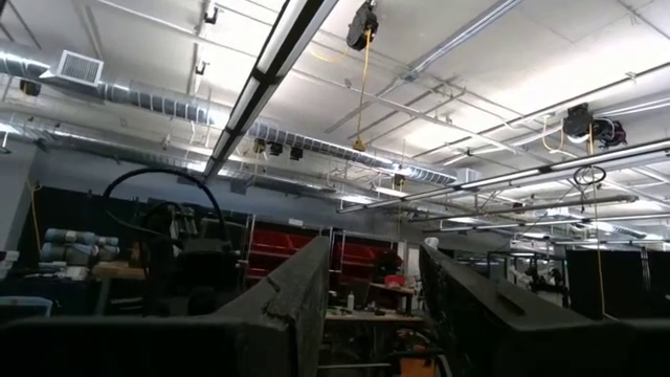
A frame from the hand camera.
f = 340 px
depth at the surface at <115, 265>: 2.42 m.
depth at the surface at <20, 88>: 3.52 m.
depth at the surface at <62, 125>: 4.17 m.
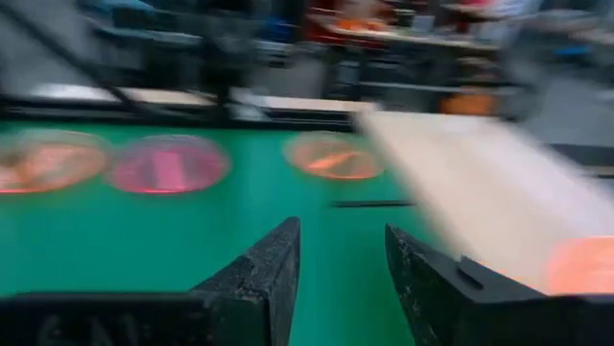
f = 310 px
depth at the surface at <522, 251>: 0.20 m.
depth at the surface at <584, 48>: 3.37 m.
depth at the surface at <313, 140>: 0.58 m.
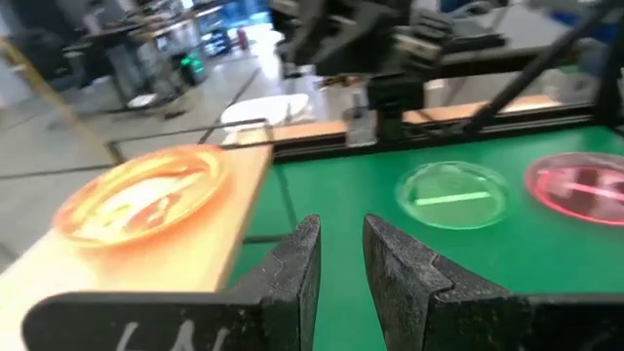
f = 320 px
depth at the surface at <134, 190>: 0.31 m.
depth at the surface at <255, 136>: 0.75 m.
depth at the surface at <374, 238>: 0.09 m.
